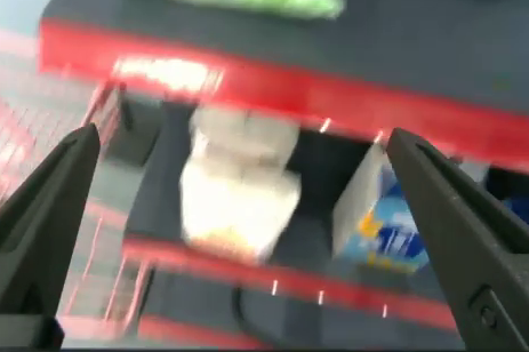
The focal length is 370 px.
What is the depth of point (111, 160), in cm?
133.5
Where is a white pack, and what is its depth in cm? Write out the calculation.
Location: (239, 197)
Edges: (182, 195), (288, 222)
Apparent size = √((288 - 182)² + (222 - 195)²) = 109 px
Real size ≈ 15.0 cm
Depth = focal length × real size / apparent size = 370 × 15.0 / 109 = 50.9 cm
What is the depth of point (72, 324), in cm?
95.7
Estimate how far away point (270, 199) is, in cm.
50.3
